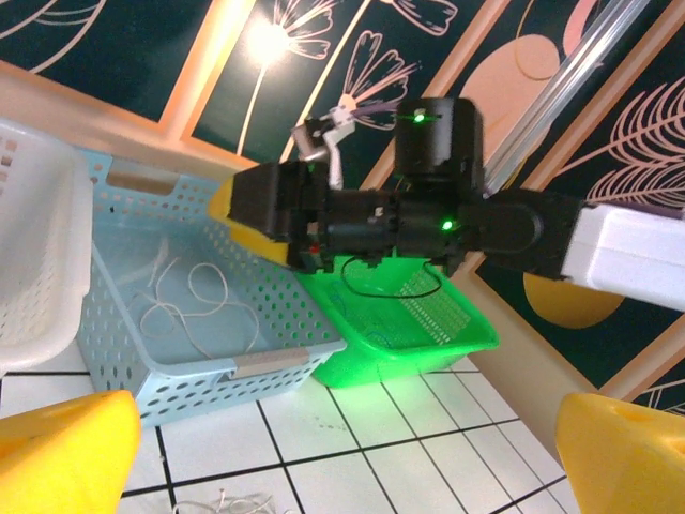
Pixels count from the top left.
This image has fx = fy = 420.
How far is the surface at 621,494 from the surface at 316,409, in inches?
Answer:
15in.
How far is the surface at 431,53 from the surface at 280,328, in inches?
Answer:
19in.
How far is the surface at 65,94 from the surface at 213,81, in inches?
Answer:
6in.
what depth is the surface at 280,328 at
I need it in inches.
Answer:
19in.
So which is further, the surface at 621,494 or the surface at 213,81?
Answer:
The surface at 213,81.
